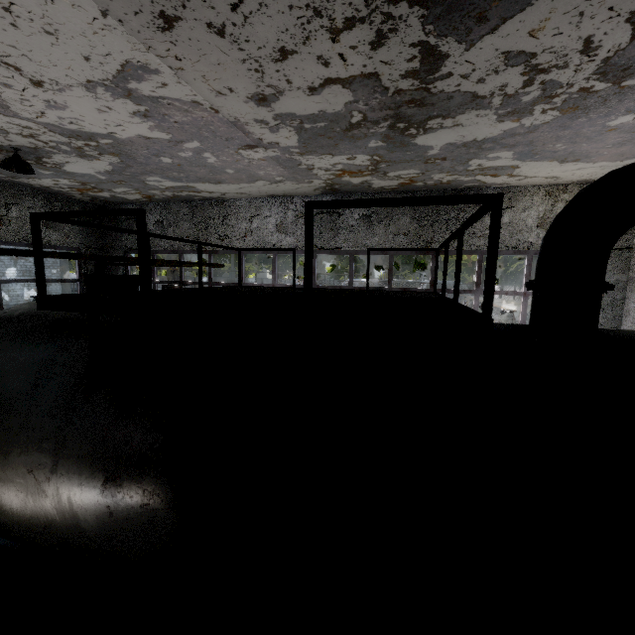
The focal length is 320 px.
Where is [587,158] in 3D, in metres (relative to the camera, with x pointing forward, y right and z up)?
(6.95, 5.91, 3.48)

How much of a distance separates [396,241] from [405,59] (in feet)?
21.1

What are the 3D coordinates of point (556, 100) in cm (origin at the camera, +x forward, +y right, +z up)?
(475, 357, 324)

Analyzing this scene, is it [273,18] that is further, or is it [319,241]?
[319,241]

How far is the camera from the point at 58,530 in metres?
3.26

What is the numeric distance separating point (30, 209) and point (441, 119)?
12.8 metres

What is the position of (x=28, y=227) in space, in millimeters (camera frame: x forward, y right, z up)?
(10547, -9608, 2983)

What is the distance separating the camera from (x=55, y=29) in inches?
140

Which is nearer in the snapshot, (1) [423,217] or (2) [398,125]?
(2) [398,125]

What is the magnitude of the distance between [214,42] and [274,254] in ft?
25.2

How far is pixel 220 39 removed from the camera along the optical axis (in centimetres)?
365

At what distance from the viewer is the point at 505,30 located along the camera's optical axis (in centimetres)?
343

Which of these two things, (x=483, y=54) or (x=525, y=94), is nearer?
(x=483, y=54)

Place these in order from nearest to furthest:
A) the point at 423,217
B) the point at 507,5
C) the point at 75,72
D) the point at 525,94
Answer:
the point at 507,5
the point at 75,72
the point at 525,94
the point at 423,217

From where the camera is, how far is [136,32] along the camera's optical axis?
3.57 meters

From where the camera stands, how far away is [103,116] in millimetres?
5543

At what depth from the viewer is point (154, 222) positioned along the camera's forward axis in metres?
12.4

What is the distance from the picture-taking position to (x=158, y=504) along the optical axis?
285cm

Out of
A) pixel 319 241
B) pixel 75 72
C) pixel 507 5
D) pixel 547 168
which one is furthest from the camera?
pixel 319 241

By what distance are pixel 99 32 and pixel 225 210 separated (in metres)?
8.05

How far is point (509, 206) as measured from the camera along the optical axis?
9.18 m

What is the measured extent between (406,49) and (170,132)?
457 centimetres

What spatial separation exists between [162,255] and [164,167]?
2221 inches
